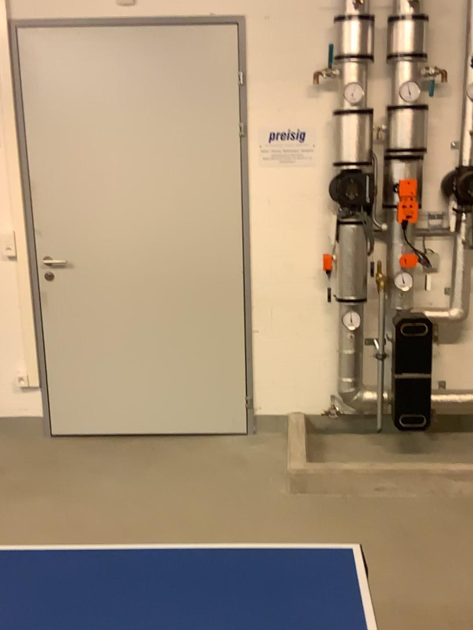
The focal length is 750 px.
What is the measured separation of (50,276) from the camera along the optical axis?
414cm

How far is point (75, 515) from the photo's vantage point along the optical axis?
3325 millimetres

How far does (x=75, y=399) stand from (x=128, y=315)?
59 cm

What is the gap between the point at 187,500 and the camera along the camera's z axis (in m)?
3.43

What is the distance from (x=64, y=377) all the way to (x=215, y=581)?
3.04 metres

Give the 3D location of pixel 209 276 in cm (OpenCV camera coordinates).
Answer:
(-15, -21, 410)

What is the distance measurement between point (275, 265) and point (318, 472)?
1.15 meters

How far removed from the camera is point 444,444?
12.8 ft

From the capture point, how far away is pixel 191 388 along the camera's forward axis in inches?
167

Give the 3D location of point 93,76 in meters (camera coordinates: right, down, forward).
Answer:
(-0.74, -1.23, 3.92)

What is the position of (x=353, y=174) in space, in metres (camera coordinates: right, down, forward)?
(0.59, -0.71, 3.77)

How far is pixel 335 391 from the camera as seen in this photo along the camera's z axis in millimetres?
4239

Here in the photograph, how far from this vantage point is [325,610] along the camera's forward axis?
128 cm

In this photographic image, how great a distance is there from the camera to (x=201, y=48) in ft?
12.7

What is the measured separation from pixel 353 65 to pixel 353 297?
1163 mm

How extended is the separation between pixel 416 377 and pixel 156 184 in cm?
172

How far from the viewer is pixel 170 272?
410cm

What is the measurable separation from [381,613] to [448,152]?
2426 mm
